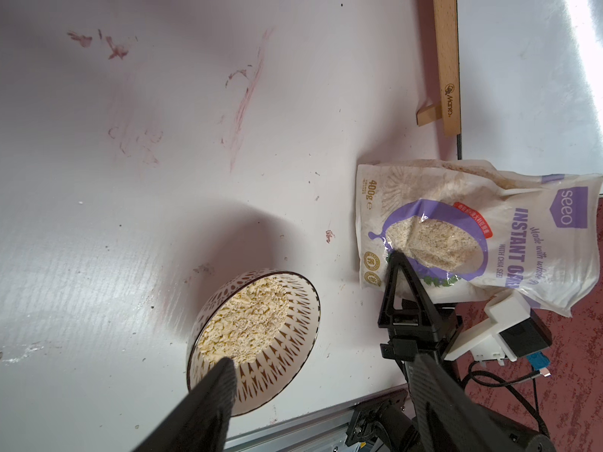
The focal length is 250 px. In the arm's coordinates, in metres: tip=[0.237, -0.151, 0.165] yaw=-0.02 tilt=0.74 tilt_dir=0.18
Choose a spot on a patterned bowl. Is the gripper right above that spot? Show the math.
Patterned bowl: at (265, 375)
Spot straight below the gripper: (196, 240)
Gap right in the picture ≈ 0.028 m
Gap up in the picture ≈ -0.121 m
Picture right, in the arm's axes = (cos(yaw), sin(yaw)) = (cos(-0.02), sin(-0.02)) = (1.000, -0.020)
Picture up, in the arm's axes = (-sin(yaw), cos(yaw)) = (0.020, 1.000)
Move = gap right × picture right + gap up × picture up = 0.028 × (1.000, -0.020) + (-0.121) × (0.020, 1.000) = (0.026, -0.122) m
Goal = tip + move = (0.237, -0.151) + (0.026, -0.122) = (0.263, -0.273) m
Length of the move = √(0.026² + (-0.122)²) = 0.125 m
Lined up (within 0.02 m)? 0.125 ≥ 0.02, so no
